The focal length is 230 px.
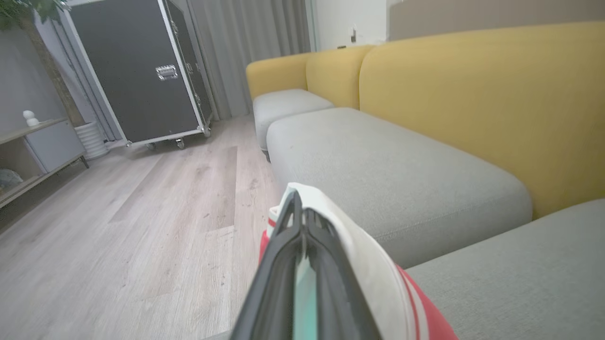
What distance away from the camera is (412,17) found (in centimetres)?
128.1

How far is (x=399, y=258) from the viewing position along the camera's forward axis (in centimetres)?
48.6

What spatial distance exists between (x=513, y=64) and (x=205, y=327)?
1.144 metres

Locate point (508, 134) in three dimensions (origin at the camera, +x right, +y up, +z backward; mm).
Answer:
(570, 130, -623)

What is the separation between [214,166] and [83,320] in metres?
1.173

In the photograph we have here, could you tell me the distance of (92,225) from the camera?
127.0cm

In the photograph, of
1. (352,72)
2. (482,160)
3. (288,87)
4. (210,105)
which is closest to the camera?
(482,160)

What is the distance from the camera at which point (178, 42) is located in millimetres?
1912

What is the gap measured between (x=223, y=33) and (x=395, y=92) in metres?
2.634

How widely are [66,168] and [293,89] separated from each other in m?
2.423

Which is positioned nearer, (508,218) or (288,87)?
(508,218)

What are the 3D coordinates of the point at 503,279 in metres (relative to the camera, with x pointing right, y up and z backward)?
(0.281, -0.138, -0.313)

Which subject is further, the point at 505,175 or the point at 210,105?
the point at 210,105

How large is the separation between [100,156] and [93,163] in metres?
0.198

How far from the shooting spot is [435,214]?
1.687 ft

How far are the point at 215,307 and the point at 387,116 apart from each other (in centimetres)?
113.6

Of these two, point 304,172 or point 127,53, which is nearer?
point 304,172

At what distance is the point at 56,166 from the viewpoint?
5.758ft

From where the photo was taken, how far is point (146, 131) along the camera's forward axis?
207.8 cm

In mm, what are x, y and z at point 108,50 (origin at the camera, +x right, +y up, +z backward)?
(-1544, 1040, -1753)

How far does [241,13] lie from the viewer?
2.767m

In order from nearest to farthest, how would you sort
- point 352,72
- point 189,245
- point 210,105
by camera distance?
point 189,245 → point 352,72 → point 210,105

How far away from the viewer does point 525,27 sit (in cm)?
63.0
